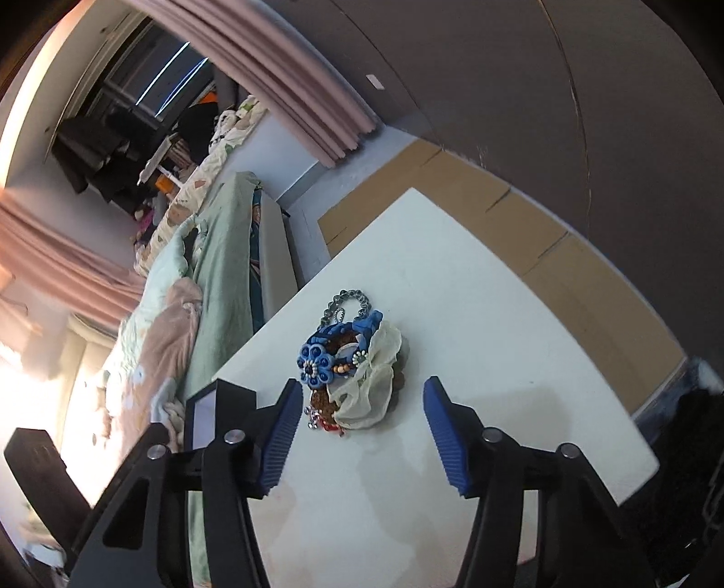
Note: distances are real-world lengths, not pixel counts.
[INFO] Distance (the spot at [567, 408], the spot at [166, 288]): 105 cm
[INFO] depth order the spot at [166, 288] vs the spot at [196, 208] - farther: the spot at [196, 208]
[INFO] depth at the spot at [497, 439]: 7 cm
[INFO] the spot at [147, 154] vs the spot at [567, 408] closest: the spot at [567, 408]
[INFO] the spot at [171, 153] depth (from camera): 179 cm
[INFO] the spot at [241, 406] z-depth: 30 cm
